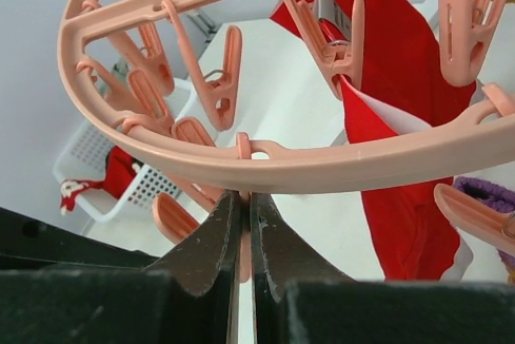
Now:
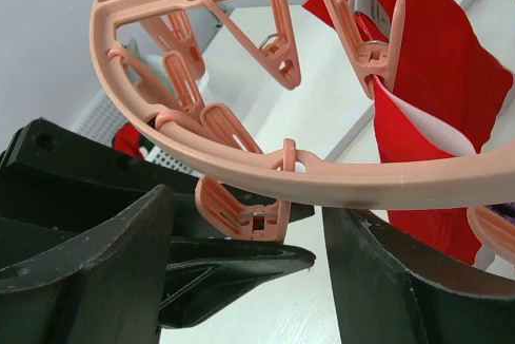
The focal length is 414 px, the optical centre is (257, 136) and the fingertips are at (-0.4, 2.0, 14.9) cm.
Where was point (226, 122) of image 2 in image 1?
[196, 136]
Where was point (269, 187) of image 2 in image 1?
[234, 179]
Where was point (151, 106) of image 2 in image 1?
[118, 112]
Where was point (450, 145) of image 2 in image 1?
[411, 129]
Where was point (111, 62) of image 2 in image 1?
[79, 75]
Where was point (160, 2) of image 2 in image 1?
[127, 15]
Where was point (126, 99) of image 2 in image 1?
[95, 108]
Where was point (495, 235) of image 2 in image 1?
[465, 214]
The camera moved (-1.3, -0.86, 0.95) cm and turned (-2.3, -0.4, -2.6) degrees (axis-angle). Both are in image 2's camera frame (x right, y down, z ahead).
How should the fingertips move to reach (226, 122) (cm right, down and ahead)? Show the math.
Same point in image 1: (196, 136)
Lens distortion: small
Corrected for the turn = (196, 136) rotated by (2.3, 0.4, 2.6) degrees = (199, 117)
Shift in x = 199 - 226 = -27 px
Pixels from centre = 199 - 257 = -58 px
Depth = (focal length * move right - pixels from centre * move ahead) / shift = (414 * (-1.3) - (-58) * 0.95) / (-27) = (-538.2 - (-55.1)) / (-27) = -483.1 / (-27) = 17.9 cm
Right of the camera = (x - centre x) * depth / focal length = (226 - 257) * 17.9 / 414 = -1.3 cm
Down from the camera = (y - centre y) * depth / focal length = (122 - 136) * 17.9 / 414 = -0.6 cm
From the fingertips = (right, down, depth) - fingertips = (-1.3, -0.6, 17.9) - (-0.4, 2.0, 14.9) = (-0.9, -2.6, 3.0) cm
Between the fingers? no
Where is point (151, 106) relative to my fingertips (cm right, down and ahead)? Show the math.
Same point in image 1: (118, 112)
Lens distortion: small
Corrected for the turn = (118, 112) rotated by (2.3, 0.4, 2.6) degrees = (122, 89)
Shift in x = 122 - 151 = -29 px
Pixels from centre = 122 - 257 = -135 px
Depth = (focal length * move right - pixels from centre * move ahead) / shift = (414 * (-1.3) - (-135) * 0.95) / (-29) = (-538.2 - (-128.25)) / (-29) = -409.95 / (-29) = 14.1 cm
Right of the camera = (x - centre x) * depth / focal length = (151 - 257) * 14.1 / 414 = -3.6 cm
Down from the camera = (y - centre y) * depth / focal length = (106 - 136) * 14.1 / 414 = -1.0 cm
From the fingertips = (right, down, depth) - fingertips = (-3.6, -1.0, 14.1) - (-0.4, 2.0, 14.9) = (-3.2, -3.0, -0.8) cm
Between the fingers? no
